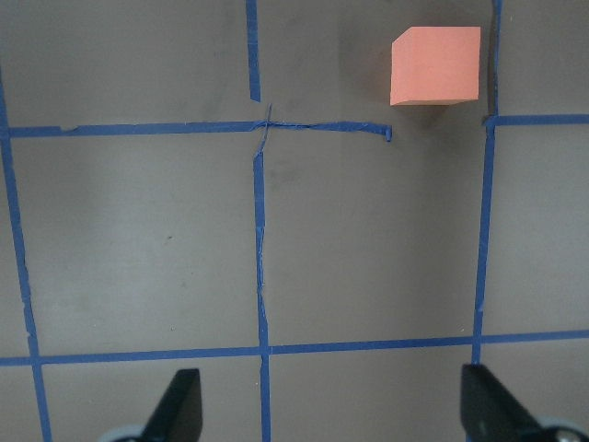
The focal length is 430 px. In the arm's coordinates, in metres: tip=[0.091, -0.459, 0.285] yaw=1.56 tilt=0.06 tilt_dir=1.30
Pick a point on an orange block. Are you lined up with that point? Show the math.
Orange block: pixel (434, 59)
Spot straight below the gripper: (293, 245)
Error right in the picture ≈ 0.120 m
Error up in the picture ≈ 0.168 m
Picture right, in the arm's axes = (cos(yaw), sin(yaw)) = (cos(1.56), sin(1.56)) = (0.011, 1.000)
Picture up, in the arm's axes = (-sin(yaw), cos(yaw)) = (-1.000, 0.011)
Move = error right · picture right + error up · picture up = 0.120 · (0.011, 1.000) + 0.168 · (-1.000, 0.011) = (-0.167, 0.122) m
Goal = tip + move = (0.091, -0.459) + (-0.167, 0.122) = (-0.076, -0.337) m
Distance to move = √((-0.167)² + 0.122²) = 0.207 m
Lined up (within 0.02 m)? 0.207 ≥ 0.02, so no
